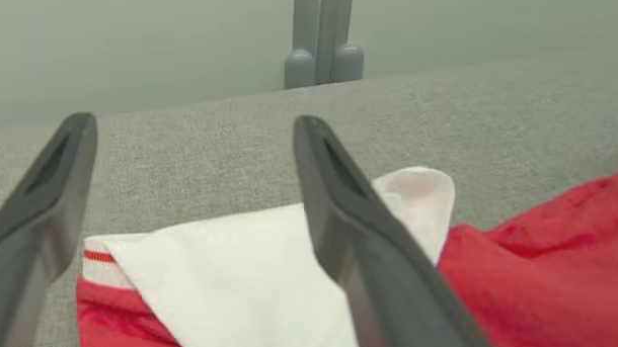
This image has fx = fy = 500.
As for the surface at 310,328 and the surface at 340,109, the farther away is the surface at 340,109.
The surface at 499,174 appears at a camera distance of 30.6 cm.
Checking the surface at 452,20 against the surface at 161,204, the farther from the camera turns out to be the surface at 452,20.
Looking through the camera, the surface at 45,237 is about 7.3 cm away.
